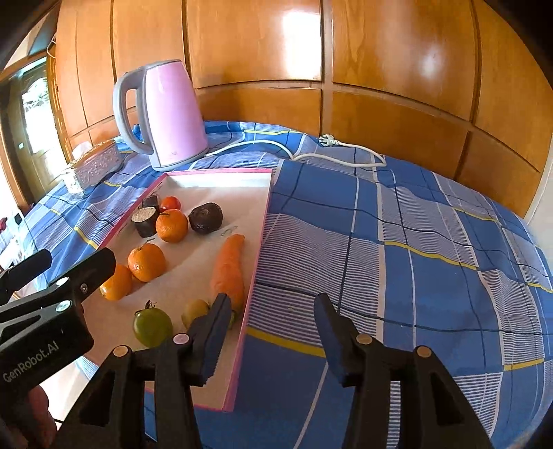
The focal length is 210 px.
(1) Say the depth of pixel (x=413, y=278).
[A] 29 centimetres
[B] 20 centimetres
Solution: B
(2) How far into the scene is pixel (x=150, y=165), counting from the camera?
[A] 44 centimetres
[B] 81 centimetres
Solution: A
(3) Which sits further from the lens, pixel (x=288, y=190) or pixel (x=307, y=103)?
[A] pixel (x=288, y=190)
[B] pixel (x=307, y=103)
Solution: B
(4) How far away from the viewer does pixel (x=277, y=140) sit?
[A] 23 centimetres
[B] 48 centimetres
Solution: B
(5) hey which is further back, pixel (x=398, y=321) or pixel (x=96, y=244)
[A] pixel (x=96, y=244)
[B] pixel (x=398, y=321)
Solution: A
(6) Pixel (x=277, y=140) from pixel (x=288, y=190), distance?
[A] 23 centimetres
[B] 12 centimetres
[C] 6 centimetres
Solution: A
